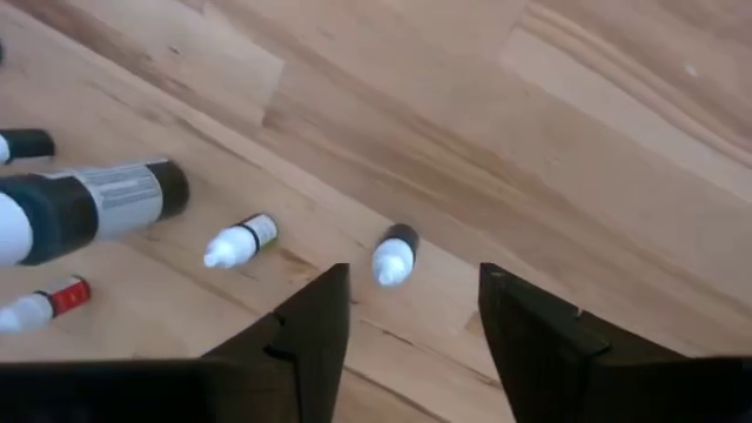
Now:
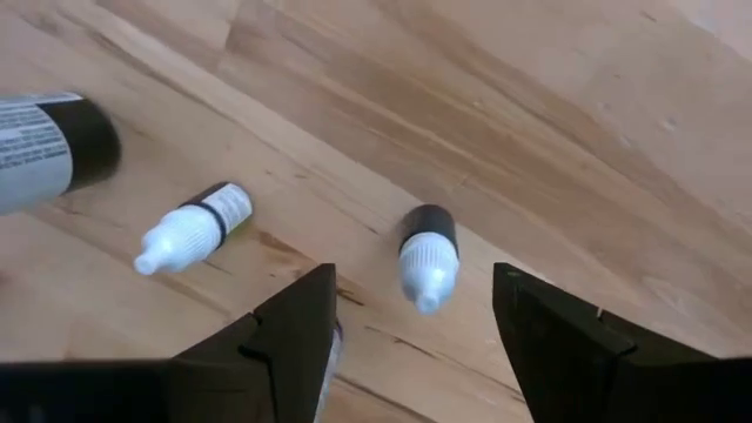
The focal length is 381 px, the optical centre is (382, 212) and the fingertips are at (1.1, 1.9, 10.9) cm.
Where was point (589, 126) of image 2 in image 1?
[499, 163]
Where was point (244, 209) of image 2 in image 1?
[272, 231]
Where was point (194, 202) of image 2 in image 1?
[239, 224]
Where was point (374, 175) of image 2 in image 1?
[360, 205]
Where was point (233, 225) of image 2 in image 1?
[264, 240]
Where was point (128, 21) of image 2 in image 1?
[200, 111]
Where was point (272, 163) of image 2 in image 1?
[291, 199]
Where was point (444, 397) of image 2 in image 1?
[426, 382]
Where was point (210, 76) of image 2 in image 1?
[252, 143]
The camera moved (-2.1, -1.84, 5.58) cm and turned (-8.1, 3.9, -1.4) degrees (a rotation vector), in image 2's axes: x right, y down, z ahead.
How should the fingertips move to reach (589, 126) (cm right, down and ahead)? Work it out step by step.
In image 1: (499, 163)
Lens distortion: small
Without the rotation = (499, 163) rotated by (8.1, -3.9, 1.4) degrees = (476, 111)
Shift in x = 476 - 589 = -113 px
Pixels from centre = 476 - 382 = 94 px
Depth = (focal length * move right - pixels from centre * move ahead) / shift = (381 * (-2.1) - 94 * 5.58) / (-113) = (-800.1 - 524.52) / (-113) = -1324.62 / (-113) = 11.7 cm
Right of the camera = (x - centre x) * depth / focal length = (589 - 382) * 11.7 / 381 = 6.4 cm
Down from the camera = (y - centre y) * depth / focal length = (126 - 212) * 11.7 / 381 = -2.6 cm
Offset = (right, down, depth) - fingertips = (6.4, -2.6, 11.7) - (1.1, 1.9, 10.9) = (5.3, -4.5, 0.8) cm
Between the fingers? no
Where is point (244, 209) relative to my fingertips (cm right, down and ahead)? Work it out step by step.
In image 1: (272, 231)
Lens distortion: small
Without the rotation = (272, 231) rotated by (8.1, -3.9, 1.4) degrees = (243, 174)
Shift in y = 174 - 209 = -35 px
Pixels from centre = 174 - 212 = -38 px
Depth = (focal length * move down - pixels from centre * move ahead) / shift = (381 * (-1.84) - (-38) * 5.58) / (-35) = (-701.04 - (-212.04)) / (-35) = -489 / (-35) = 14.0 cm
Right of the camera = (x - centre x) * depth / focal length = (244 - 382) * 14.0 / 381 = -5.1 cm
Down from the camera = (y - centre y) * depth / focal length = (209 - 212) * 14.0 / 381 = -0.1 cm
Offset = (right, down, depth) - fingertips = (-5.1, -0.1, 14.0) - (1.1, 1.9, 10.9) = (-6.2, -2.0, 3.1) cm
Between the fingers? no
